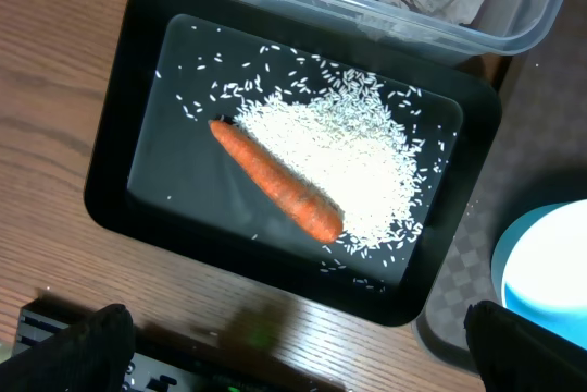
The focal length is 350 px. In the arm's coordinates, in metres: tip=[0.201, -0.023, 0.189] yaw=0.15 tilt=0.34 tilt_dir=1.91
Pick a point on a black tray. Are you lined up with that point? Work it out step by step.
Black tray: pixel (132, 207)
Where the gripper would land: (311, 214)
Gap right in the picture: about -0.155 m
Gap up in the picture: about -0.002 m
Picture right, in the arm's axes = (cos(yaw), sin(yaw)) = (cos(0.15), sin(0.15)) = (0.989, 0.149)
Picture up, in the arm's axes = (-sin(yaw), cos(yaw)) = (-0.149, 0.989)
Move = gap right * picture right + gap up * picture up = -0.155 * (0.989, 0.149) + (-0.002) * (-0.149, 0.989) = (-0.153, -0.025) m
New position = tip + move = (0.201, -0.023) + (-0.153, -0.025) = (0.048, -0.048) m
Distance to move = sqrt((-0.153)^2 + (-0.025)^2) = 0.155 m
Lined up (within 0.02 m)? 0.155 >= 0.02, so no
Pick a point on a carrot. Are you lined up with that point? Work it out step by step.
Carrot: pixel (300, 201)
Where the gripper would land: (311, 214)
Gap right in the picture: about -0.008 m
Gap up in the picture: about 0.009 m
Picture right, in the arm's axes = (cos(yaw), sin(yaw)) = (cos(0.15), sin(0.15)) = (0.989, 0.149)
Picture up, in the arm's axes = (-sin(yaw), cos(yaw)) = (-0.149, 0.989)
Move = gap right * picture right + gap up * picture up = -0.008 * (0.989, 0.149) + 0.009 * (-0.149, 0.989) = (-0.009, 0.008) m
New position = tip + move = (0.201, -0.023) + (-0.009, 0.008) = (0.192, -0.015) m
Distance to move = sqrt((-0.009)^2 + 0.008^2) = 0.012 m
Lined up (within 0.02 m)? 0.012 < 0.02, so yes
